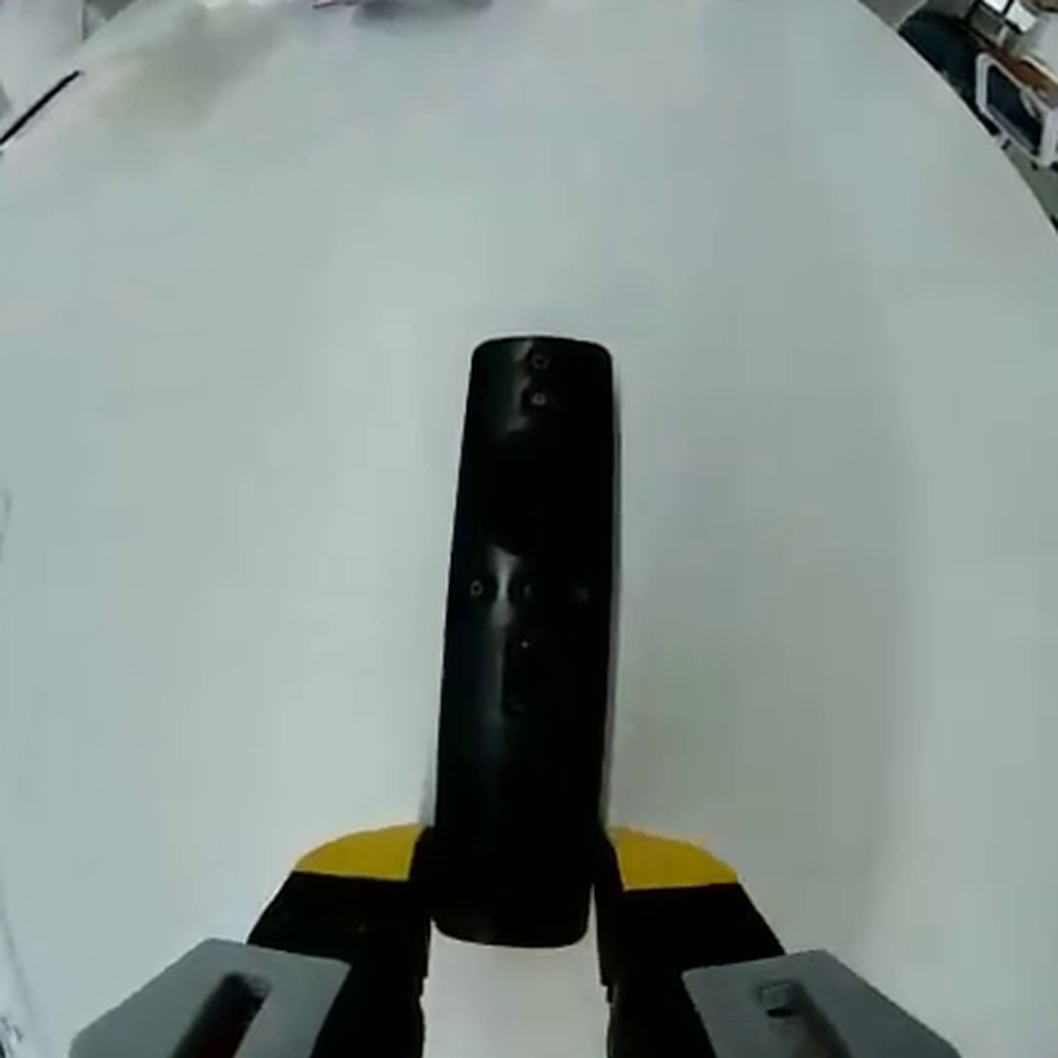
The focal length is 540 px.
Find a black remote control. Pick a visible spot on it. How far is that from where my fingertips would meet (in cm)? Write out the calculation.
Where the fingertips would meet: pixel (510, 768), depth ≈ 12.4 cm
Black remote control: pixel (521, 644), depth ≈ 11.2 cm
Forward = object depth − fingertip depth = 11.2 − 12.4 = -1.2 cm
Right of the fingertips ≈ 0.3 cm
Down from the fingertips ≈ -3.3 cm
Straight-line distance = √(forward² + right² + down²) = √((-1.2)² + 0.3² + (-3.3)²) = 3.5 cm
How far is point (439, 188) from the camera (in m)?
0.160
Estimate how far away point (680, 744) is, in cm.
12.5
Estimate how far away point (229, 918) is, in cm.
11.4
